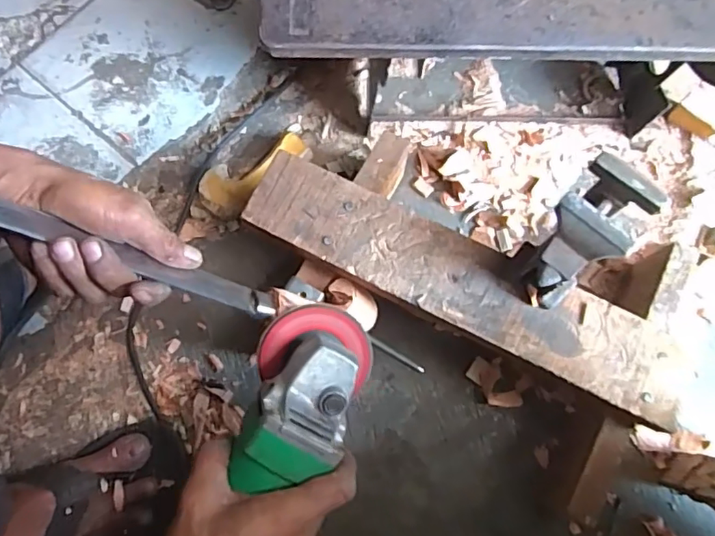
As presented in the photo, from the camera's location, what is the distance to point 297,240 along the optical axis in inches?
19.02

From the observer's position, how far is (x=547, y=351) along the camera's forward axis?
0.466m

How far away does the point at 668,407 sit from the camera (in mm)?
457

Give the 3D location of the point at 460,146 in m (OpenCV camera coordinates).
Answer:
(0.119, -0.141, 0.632)

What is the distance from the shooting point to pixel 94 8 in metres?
0.641

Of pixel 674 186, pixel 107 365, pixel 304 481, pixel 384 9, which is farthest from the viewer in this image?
pixel 674 186

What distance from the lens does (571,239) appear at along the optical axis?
1.396ft

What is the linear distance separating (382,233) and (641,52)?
0.238 m

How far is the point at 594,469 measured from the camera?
0.469 meters

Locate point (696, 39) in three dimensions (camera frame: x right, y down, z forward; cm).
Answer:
(24.4, -16.5, 40.3)

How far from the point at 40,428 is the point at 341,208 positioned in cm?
37.6

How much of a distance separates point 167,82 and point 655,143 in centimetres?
57.4

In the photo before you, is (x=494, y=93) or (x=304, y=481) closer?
(x=304, y=481)

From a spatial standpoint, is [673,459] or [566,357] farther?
[673,459]

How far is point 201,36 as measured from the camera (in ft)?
2.101

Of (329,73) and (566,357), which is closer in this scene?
(566,357)

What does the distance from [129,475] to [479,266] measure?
0.381m

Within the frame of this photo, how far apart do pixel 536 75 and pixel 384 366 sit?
39.9cm

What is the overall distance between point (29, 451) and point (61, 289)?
279 millimetres

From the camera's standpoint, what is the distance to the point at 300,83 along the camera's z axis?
0.644m

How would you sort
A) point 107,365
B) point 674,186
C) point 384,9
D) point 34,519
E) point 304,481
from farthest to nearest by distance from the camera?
point 674,186 > point 107,365 > point 34,519 > point 384,9 > point 304,481

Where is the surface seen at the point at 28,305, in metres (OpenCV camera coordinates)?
(-0.332, 0.038, 0.522)

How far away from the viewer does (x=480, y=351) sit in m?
0.565
